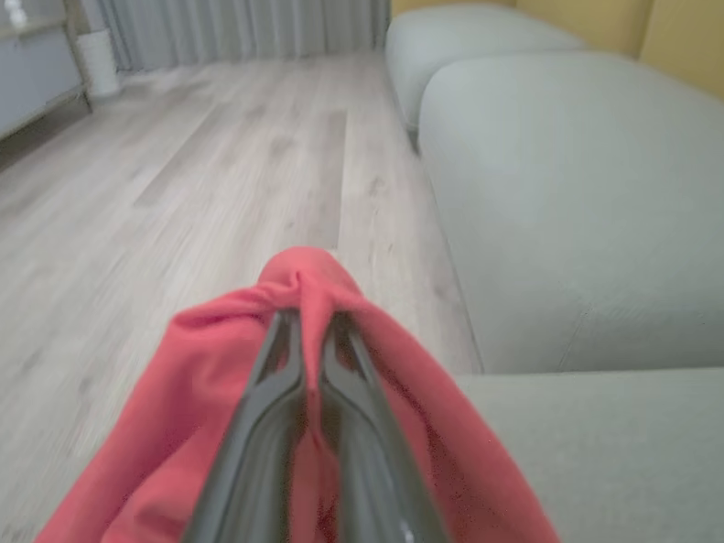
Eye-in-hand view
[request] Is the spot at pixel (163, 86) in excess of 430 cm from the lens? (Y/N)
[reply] N.
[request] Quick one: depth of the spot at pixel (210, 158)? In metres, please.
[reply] Approximately 1.736 m.
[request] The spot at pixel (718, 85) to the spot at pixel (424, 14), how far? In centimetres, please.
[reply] Approximately 135.3 cm.
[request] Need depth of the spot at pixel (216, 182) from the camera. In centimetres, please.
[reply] Approximately 156.3 cm.
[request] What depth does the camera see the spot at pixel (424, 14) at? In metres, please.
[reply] Approximately 2.066 m.
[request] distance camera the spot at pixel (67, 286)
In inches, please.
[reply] Approximately 42.9 in.
